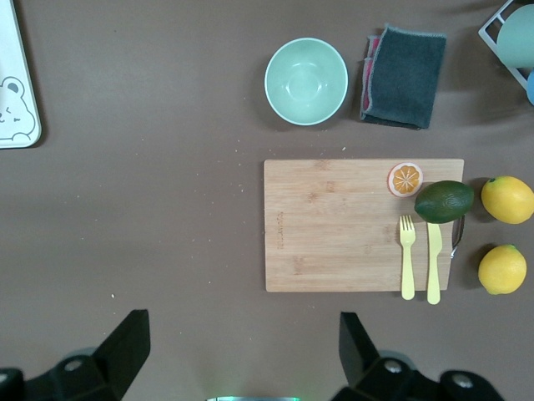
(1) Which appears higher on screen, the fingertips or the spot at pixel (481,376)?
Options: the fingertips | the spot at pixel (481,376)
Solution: the fingertips
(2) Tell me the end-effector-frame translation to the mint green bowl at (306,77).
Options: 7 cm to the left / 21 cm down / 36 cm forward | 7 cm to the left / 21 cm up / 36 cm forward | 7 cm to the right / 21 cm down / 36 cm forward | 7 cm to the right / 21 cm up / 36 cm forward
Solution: 7 cm to the right / 21 cm up / 36 cm forward
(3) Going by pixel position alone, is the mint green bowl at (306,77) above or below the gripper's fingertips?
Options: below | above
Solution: above
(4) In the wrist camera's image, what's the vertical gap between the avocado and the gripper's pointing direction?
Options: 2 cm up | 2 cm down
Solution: 2 cm up
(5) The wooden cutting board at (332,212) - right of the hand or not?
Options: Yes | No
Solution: Yes
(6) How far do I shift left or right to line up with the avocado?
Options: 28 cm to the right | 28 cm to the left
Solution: 28 cm to the right
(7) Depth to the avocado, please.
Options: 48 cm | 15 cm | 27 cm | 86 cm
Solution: 48 cm
